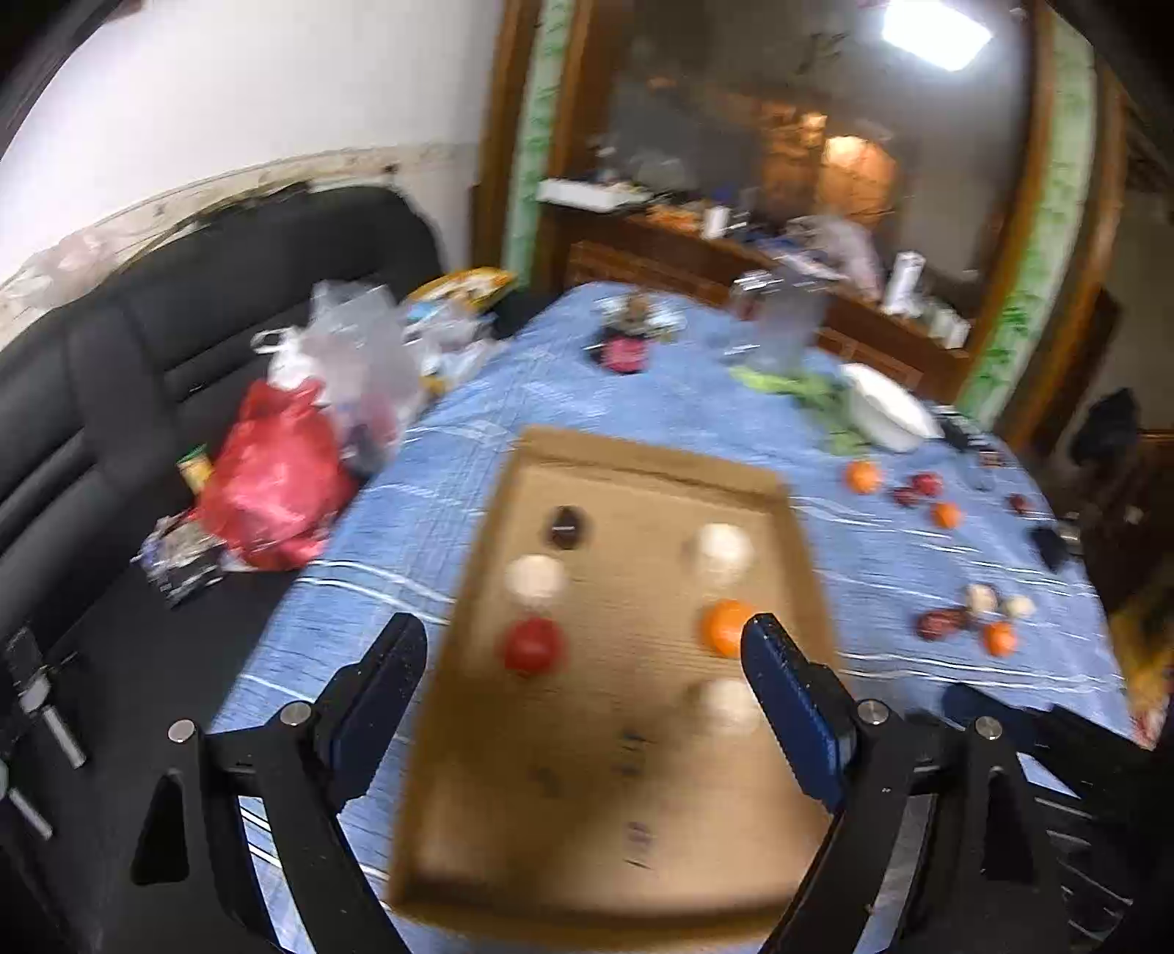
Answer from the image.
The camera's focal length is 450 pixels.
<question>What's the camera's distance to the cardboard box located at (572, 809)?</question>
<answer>Depth: 16.9 cm.</answer>
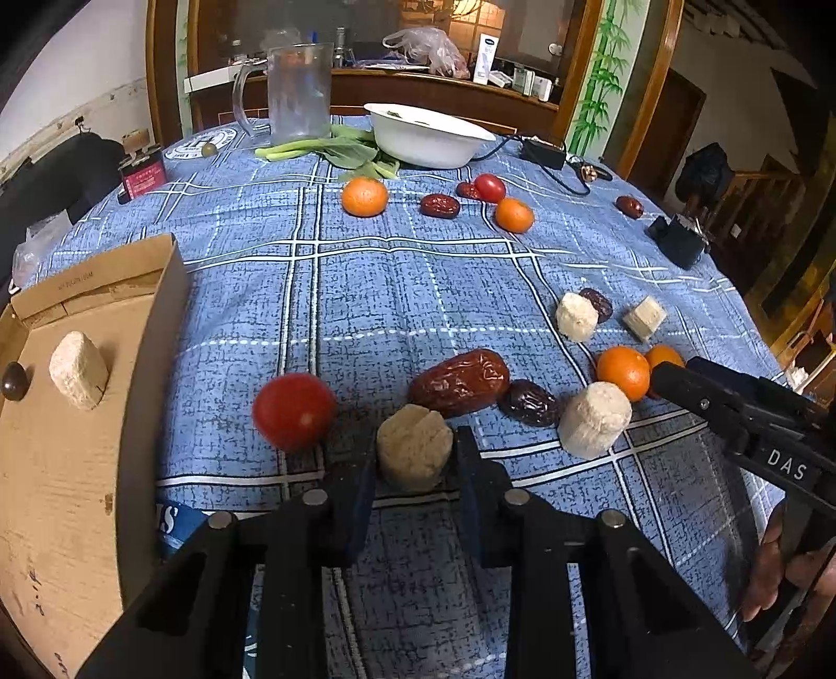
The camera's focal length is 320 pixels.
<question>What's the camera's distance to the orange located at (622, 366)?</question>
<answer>Depth: 14.3 cm.</answer>
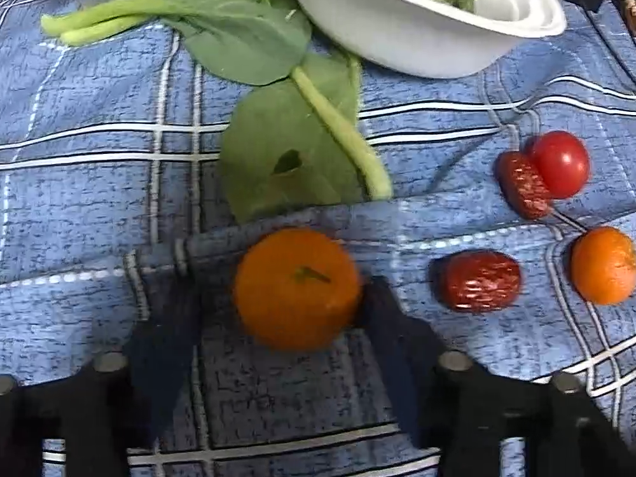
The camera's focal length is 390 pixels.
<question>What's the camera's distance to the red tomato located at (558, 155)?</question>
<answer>Depth: 13.0 cm.</answer>
